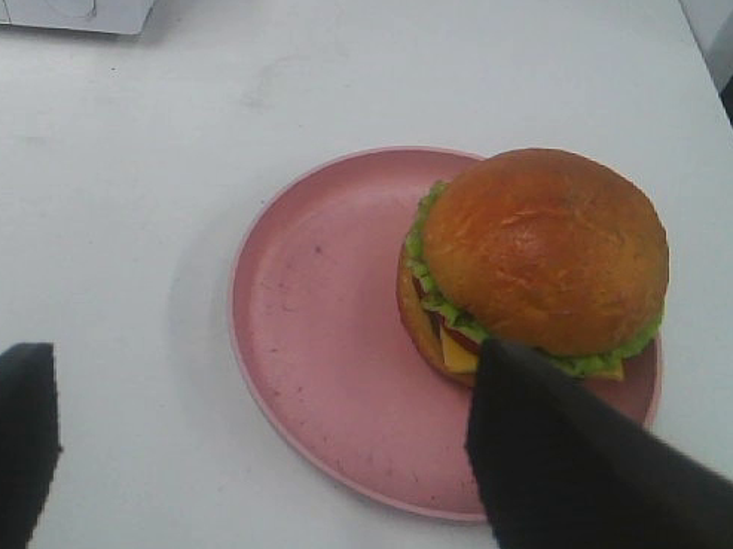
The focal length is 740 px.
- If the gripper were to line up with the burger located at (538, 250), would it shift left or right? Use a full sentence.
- To grasp the burger located at (538, 250), the jaws have to slide right.
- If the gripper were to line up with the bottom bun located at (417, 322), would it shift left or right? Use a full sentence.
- To grasp the bottom bun located at (417, 322), the jaws have to slide right.
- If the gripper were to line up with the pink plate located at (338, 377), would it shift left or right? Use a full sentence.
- To grasp the pink plate located at (338, 377), the jaws have to slide right.
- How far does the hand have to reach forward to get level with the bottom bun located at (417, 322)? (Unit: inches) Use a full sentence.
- For the fingertips to be even with the bottom bun located at (417, 322), the arm must advance 8.2 in.
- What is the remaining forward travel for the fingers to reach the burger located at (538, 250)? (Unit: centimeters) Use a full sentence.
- Along where the gripper points, the separation between its tips and the burger located at (538, 250) is 16.3 cm.
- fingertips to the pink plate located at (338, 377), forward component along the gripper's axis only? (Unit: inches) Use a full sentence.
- Only counting the approach direction, the pink plate located at (338, 377) is forward of the fingertip plane by 8.3 in.
